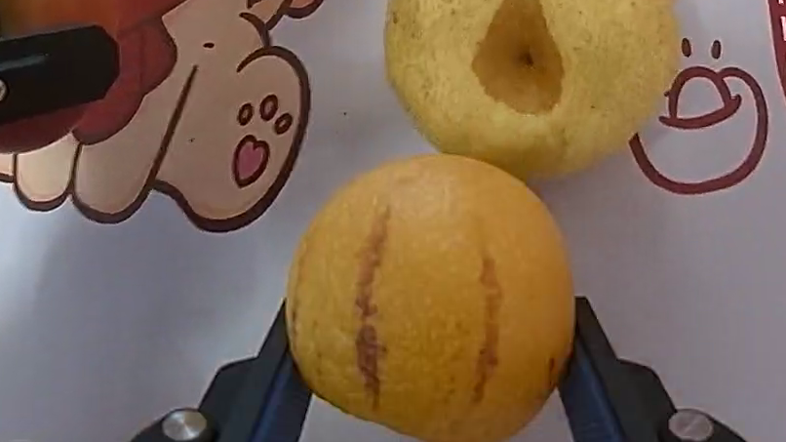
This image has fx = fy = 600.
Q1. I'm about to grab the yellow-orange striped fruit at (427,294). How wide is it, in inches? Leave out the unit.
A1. 2.0

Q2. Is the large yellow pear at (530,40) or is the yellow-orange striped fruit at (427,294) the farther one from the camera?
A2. large yellow pear

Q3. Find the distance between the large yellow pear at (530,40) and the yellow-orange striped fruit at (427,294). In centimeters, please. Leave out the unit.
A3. 6.4

